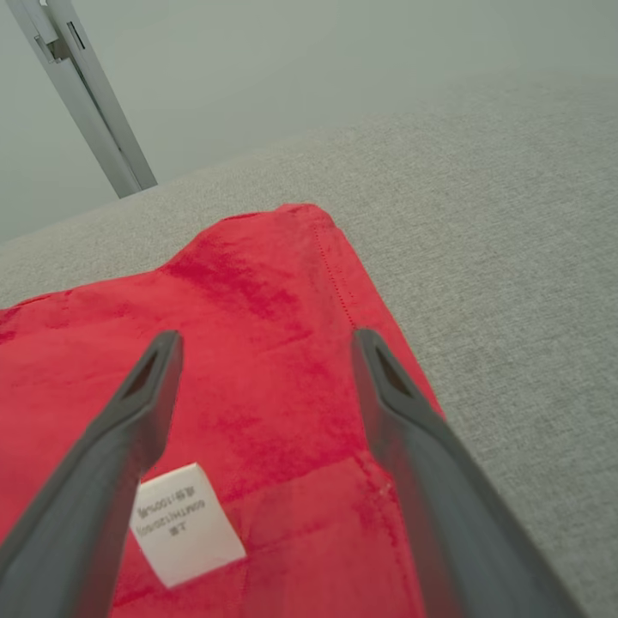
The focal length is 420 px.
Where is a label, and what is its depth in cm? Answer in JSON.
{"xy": [185, 524], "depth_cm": 12.2}
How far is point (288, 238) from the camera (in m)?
0.221
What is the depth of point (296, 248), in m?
0.217
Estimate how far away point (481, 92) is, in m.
0.347
